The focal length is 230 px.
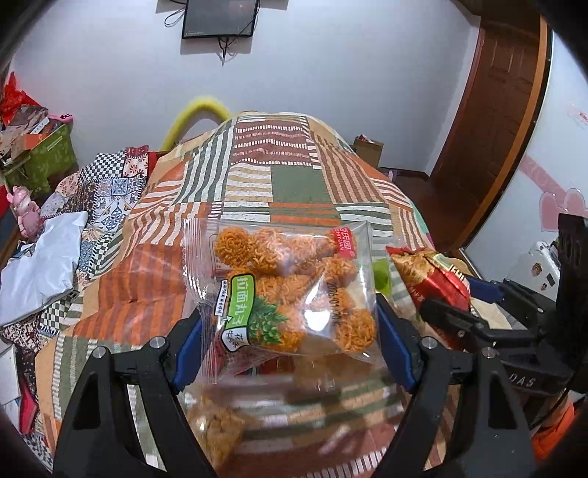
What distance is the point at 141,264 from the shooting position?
26.1cm

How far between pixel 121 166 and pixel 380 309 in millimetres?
922

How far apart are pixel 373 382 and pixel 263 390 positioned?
110mm

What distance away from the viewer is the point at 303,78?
46.38 inches

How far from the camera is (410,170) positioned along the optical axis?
6.667 feet

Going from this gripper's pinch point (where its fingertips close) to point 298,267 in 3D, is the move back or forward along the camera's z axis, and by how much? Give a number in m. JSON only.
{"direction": "back", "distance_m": 0.028}

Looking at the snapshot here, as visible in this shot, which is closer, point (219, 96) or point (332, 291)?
point (332, 291)

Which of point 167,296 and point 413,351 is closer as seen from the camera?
point 413,351

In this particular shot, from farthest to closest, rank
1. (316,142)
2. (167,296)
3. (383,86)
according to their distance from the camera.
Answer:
(383,86)
(316,142)
(167,296)

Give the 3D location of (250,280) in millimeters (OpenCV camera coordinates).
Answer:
(-20, 20, 100)

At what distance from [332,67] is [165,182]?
133.6 cm

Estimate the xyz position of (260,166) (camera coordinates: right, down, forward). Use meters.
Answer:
(-0.070, -0.144, 0.437)

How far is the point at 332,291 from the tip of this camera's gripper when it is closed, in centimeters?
3.9

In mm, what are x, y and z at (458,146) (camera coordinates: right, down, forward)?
(1536, -849, 1576)

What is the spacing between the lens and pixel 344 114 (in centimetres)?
143.9

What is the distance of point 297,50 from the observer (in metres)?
1.023

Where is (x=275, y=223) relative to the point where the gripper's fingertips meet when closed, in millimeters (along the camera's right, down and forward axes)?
(-29, -56, 211)

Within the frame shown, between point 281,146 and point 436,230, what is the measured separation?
5.090 ft

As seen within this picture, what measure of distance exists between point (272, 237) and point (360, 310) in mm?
53

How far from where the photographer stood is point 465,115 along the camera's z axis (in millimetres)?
1402

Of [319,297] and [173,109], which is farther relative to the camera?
[173,109]

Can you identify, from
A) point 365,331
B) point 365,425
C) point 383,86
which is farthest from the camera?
point 383,86

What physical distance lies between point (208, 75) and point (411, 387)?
147.7 centimetres

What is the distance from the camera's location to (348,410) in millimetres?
164

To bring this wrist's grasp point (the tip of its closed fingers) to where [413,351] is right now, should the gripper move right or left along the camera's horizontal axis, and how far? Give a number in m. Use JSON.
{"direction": "right", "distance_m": 0.043}

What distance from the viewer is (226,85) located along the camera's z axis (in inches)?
42.70

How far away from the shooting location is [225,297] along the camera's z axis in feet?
0.314
